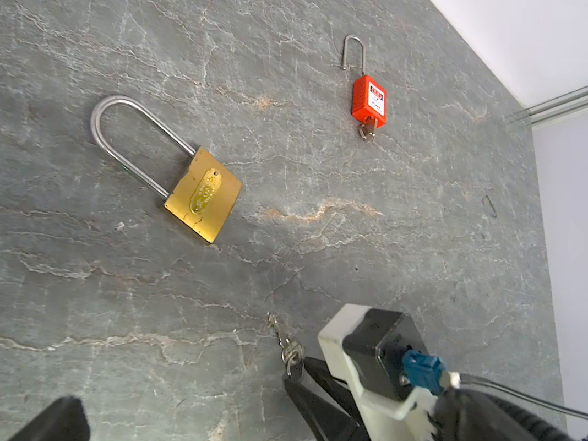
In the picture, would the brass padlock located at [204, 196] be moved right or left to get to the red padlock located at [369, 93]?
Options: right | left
right
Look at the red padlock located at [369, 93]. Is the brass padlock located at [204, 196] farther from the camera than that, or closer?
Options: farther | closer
closer
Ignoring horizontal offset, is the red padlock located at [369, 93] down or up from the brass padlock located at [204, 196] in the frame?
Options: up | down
up
